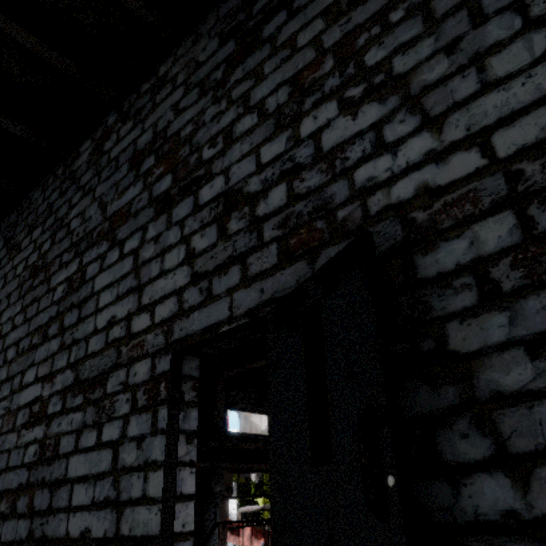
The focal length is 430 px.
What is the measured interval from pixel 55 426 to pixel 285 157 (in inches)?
147

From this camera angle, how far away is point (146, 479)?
11.2ft

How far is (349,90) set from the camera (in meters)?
3.31

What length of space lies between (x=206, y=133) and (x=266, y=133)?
0.99 metres

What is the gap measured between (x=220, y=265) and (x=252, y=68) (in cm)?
205

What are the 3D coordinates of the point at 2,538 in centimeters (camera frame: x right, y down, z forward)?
(-291, 290, 478)

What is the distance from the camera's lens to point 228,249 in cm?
369

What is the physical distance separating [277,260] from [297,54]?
1.96 metres

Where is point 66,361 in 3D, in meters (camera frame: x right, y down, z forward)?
(-2.31, 1.04, 5.13)

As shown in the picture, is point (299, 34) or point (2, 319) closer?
point (299, 34)

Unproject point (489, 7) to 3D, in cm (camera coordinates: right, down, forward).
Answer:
(134, -162, 266)

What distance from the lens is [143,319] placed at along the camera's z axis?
4260mm

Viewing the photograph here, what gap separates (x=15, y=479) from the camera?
503 centimetres

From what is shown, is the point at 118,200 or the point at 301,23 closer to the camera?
the point at 301,23

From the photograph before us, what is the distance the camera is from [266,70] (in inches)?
167

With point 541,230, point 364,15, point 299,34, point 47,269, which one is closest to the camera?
point 541,230

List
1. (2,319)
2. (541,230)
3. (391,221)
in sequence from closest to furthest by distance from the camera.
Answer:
(541,230), (391,221), (2,319)

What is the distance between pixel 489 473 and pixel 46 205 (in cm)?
763

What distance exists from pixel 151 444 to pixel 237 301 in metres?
1.38

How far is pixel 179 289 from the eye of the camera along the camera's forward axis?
400cm

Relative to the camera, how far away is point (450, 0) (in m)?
2.91

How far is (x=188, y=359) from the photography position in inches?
152

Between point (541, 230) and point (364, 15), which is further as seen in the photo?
point (364, 15)
